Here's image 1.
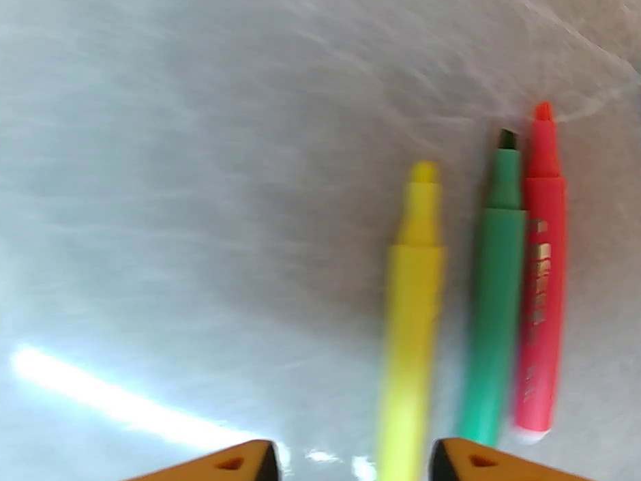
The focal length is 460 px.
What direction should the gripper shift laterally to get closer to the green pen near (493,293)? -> right
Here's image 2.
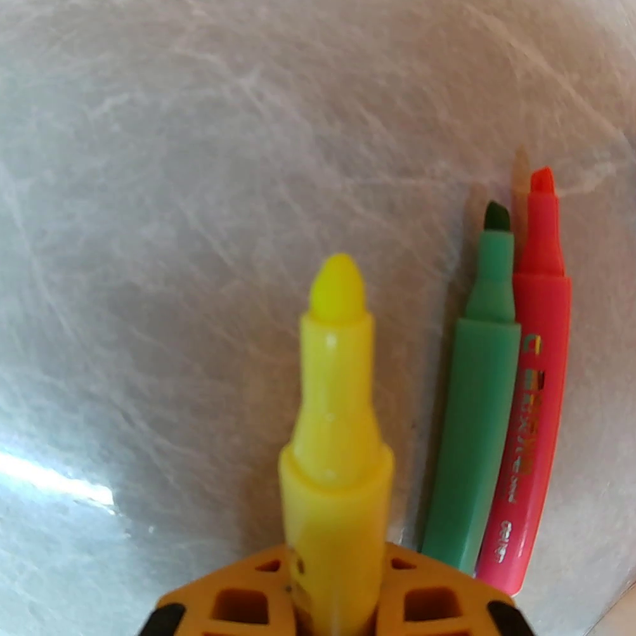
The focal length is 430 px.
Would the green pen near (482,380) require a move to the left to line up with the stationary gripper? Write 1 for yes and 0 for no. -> 1
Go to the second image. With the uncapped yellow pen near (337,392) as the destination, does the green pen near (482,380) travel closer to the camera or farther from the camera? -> closer
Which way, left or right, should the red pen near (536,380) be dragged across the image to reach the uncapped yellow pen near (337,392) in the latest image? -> left
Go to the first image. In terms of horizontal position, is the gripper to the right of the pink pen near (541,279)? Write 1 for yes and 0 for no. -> 0
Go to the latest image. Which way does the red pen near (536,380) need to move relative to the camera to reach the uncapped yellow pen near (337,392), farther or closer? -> closer
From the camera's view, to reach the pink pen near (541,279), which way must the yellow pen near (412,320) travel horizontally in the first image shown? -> right
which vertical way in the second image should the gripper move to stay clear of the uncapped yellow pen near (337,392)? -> down
